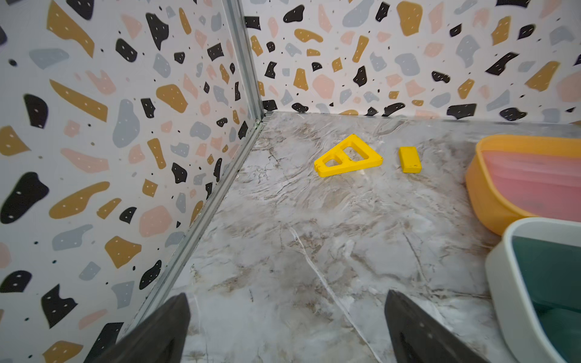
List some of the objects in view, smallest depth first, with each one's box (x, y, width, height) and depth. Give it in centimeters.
1. yellow rectangular block: [399, 147, 23, 26]; 38.7 cm
2. yellow triangular plastic block: [314, 134, 69, 43]; 40.5 cm

